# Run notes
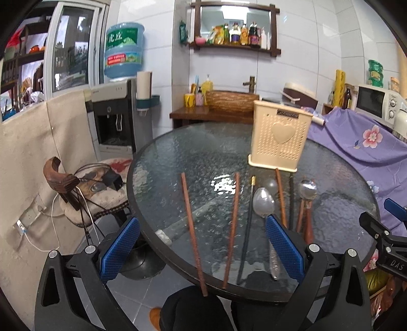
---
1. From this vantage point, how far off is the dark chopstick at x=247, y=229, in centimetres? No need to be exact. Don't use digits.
Twenty-two centimetres
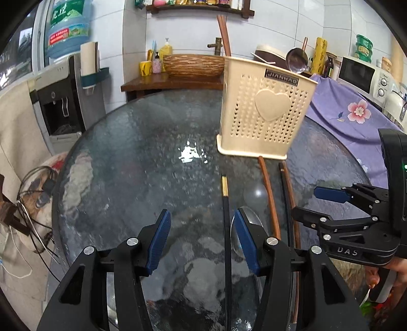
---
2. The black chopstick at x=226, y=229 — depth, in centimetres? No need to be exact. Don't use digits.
Sixteen centimetres
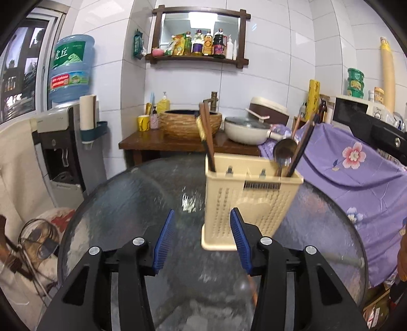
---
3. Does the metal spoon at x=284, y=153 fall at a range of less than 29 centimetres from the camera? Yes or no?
Yes
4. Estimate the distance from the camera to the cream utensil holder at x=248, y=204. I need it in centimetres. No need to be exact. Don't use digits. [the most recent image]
Twenty-one centimetres
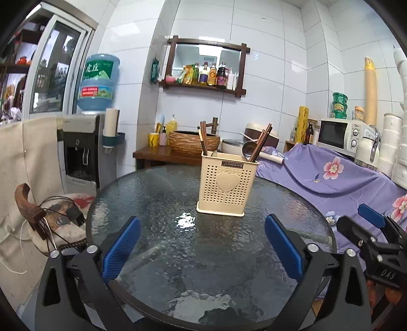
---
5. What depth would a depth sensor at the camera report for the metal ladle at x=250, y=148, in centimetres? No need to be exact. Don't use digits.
Forty centimetres
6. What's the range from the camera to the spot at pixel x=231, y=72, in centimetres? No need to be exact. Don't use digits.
One hundred sixteen centimetres
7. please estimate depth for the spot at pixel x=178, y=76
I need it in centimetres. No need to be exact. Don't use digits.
One hundred eighteen centimetres
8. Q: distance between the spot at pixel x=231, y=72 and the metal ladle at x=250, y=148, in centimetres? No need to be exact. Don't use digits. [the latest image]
One hundred eleven centimetres
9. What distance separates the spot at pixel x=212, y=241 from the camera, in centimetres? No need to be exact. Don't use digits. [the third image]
Twenty-six centimetres
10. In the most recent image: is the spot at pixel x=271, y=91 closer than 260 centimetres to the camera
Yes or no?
Yes
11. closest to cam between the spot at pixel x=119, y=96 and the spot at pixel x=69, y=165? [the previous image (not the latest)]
The spot at pixel x=69, y=165
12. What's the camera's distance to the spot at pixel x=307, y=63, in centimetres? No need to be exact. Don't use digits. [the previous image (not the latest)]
Ninety-three centimetres
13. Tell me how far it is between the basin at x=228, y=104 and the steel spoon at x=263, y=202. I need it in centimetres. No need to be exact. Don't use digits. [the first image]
Eighty-one centimetres
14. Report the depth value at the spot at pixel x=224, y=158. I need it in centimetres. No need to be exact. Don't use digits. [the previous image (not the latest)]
Twenty-five centimetres
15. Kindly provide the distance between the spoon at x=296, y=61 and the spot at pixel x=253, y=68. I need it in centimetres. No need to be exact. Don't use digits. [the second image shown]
Eleven centimetres
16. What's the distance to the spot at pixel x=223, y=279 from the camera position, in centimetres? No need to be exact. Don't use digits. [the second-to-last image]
Twenty-one centimetres
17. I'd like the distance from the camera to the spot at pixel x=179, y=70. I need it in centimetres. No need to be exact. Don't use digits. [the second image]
Sixty-nine centimetres
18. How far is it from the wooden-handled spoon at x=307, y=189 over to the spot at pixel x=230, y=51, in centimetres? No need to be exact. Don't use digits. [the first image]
One hundred thirty-one centimetres
